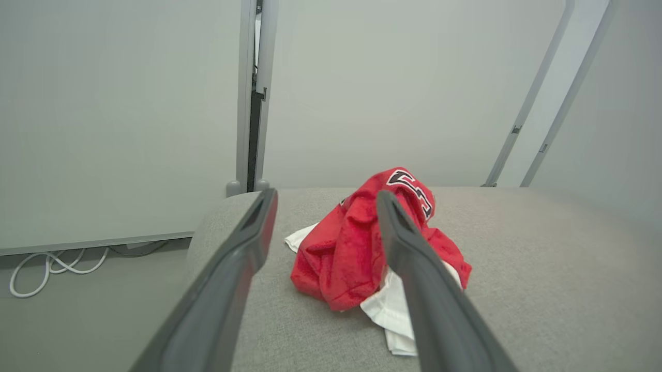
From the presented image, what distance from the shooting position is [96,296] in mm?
591

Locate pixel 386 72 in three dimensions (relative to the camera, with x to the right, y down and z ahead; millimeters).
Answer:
(173, -337, 746)

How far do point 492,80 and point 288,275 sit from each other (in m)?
1.046

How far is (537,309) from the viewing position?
29.0 centimetres

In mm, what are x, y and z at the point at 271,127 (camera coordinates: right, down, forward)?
(-154, -159, 693)

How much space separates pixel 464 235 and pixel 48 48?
0.826 meters

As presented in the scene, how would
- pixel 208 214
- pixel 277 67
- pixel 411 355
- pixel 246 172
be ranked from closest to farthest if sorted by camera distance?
pixel 411 355 → pixel 208 214 → pixel 277 67 → pixel 246 172

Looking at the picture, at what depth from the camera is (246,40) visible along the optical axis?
574mm

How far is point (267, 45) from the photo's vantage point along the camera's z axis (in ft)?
1.955

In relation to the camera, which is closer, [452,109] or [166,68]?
[166,68]

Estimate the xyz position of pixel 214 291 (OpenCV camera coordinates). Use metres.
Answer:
(-0.028, 0.027, 0.063)

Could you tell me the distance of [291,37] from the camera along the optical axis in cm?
60.9

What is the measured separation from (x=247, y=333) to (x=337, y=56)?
65.9 cm

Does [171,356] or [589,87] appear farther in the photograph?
[589,87]

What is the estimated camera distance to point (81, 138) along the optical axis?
0.532 meters

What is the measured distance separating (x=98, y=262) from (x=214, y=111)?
1.746 ft

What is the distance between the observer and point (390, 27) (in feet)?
2.259

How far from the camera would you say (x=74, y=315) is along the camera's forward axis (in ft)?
1.767

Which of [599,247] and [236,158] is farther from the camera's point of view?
[236,158]

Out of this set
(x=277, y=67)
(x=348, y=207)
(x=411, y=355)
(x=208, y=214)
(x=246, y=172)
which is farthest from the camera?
(x=246, y=172)

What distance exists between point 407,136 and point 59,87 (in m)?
0.922

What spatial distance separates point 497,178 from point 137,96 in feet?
4.818

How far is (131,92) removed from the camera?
532 millimetres
